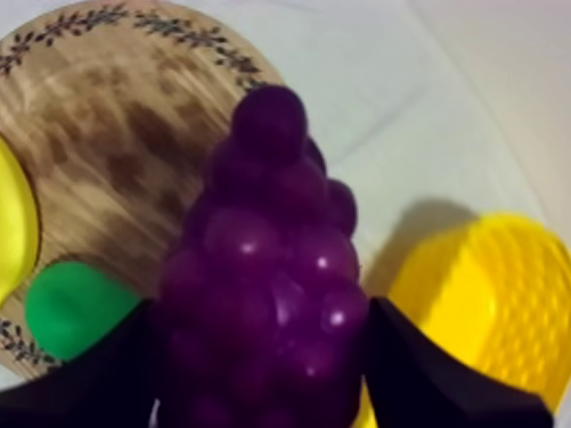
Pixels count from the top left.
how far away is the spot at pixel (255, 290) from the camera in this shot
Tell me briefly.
Its depth is about 9.9 centimetres.
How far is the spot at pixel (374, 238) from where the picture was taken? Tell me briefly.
36.1 centimetres from the camera.
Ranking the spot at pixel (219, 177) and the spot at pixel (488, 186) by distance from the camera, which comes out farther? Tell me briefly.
I think the spot at pixel (488, 186).
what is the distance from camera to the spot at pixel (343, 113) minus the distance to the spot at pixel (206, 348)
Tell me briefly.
Roughly 26.2 centimetres.
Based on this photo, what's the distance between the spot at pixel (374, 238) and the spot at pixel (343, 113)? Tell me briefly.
approx 10.7 centimetres
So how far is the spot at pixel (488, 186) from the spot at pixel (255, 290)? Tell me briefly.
About 37.4 centimetres, straight-line.
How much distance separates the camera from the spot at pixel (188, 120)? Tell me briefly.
Depth: 32.2 centimetres.
